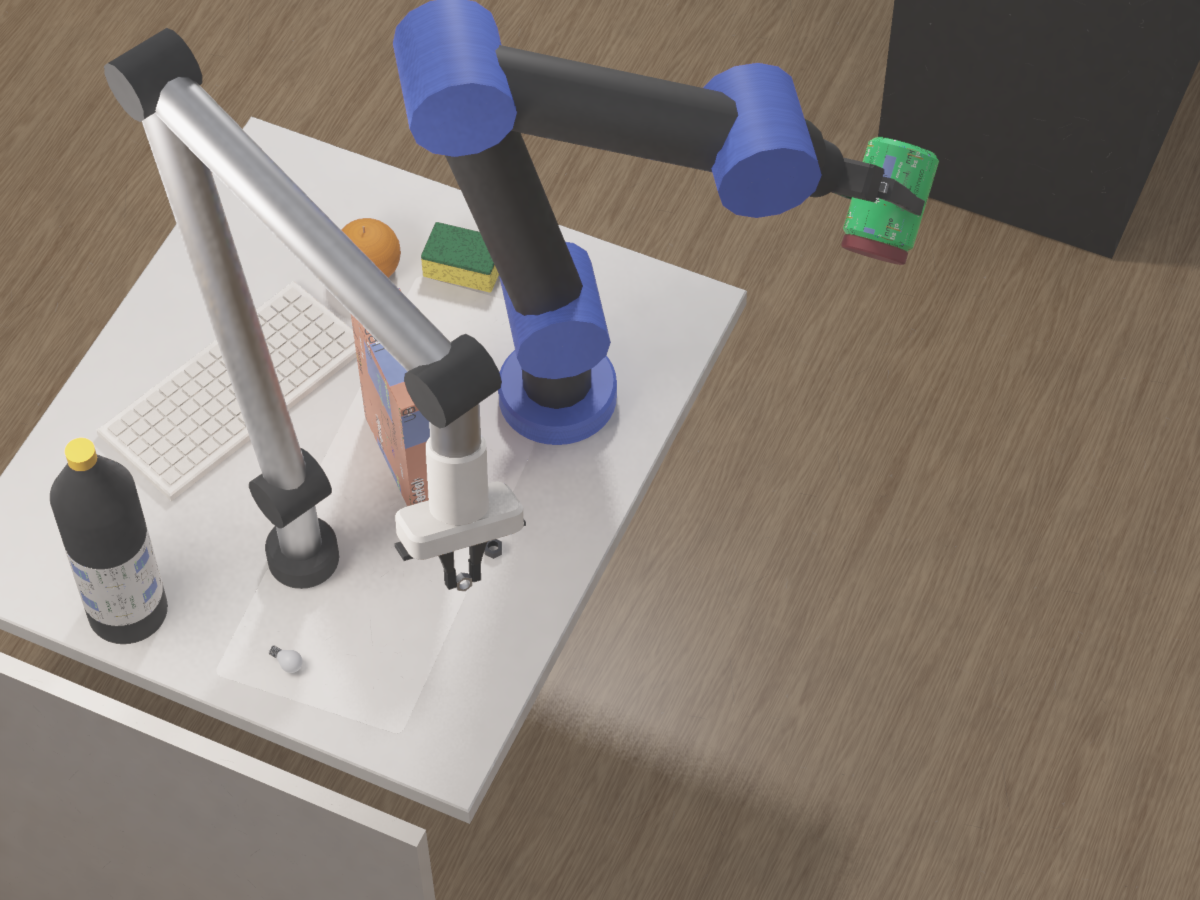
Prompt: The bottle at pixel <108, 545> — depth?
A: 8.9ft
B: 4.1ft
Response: A

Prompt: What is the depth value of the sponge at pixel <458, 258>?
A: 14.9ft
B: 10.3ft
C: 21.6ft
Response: B

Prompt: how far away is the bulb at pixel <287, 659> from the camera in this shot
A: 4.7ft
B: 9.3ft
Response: B

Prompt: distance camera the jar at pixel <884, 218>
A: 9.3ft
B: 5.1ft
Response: A

